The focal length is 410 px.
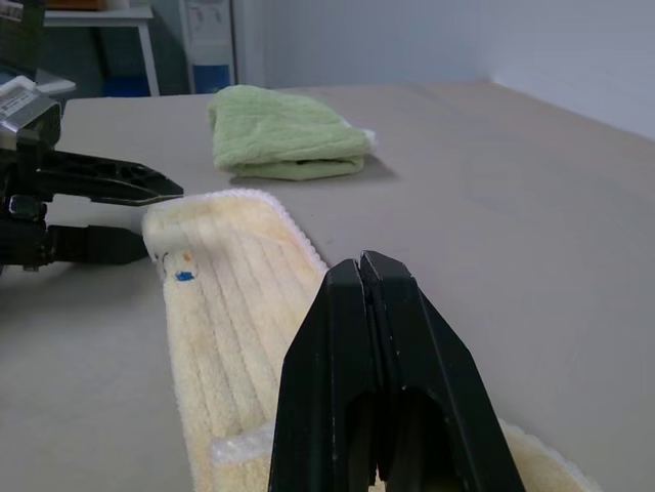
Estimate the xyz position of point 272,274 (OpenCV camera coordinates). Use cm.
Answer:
(-3.3, 2.0, 27.1)

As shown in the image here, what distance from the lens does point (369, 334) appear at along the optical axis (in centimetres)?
6.8

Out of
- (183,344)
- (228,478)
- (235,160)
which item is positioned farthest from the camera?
(235,160)

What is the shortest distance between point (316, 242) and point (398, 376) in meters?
0.258

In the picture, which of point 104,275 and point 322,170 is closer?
point 104,275

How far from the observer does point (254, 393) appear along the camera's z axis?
19.6 centimetres

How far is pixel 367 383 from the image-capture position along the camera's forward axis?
0.059 meters

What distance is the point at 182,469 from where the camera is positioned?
166 millimetres

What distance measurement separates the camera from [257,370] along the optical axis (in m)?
0.207

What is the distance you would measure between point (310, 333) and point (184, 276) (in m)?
0.215

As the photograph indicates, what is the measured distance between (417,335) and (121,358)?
20.0 cm

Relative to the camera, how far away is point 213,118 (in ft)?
1.423

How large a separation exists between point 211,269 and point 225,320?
0.166 ft

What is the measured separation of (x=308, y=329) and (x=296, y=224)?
0.271 meters

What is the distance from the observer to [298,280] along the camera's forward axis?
267 mm

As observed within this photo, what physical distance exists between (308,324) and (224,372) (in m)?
0.154

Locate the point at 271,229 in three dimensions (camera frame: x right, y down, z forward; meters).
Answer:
(-0.038, -0.012, 0.309)

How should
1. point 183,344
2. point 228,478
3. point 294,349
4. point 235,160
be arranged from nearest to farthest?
point 294,349 → point 228,478 → point 183,344 → point 235,160

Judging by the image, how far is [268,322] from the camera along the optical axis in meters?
0.235

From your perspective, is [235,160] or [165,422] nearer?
[165,422]

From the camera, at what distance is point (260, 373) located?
0.205m

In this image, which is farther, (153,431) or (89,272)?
(89,272)

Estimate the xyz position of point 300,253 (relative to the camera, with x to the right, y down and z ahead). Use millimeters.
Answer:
(-16, 7, 291)
